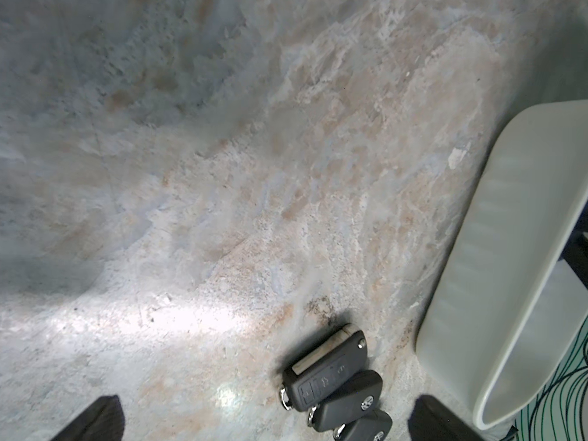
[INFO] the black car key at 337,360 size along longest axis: 0.066 meters
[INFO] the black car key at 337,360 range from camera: 0.188 meters
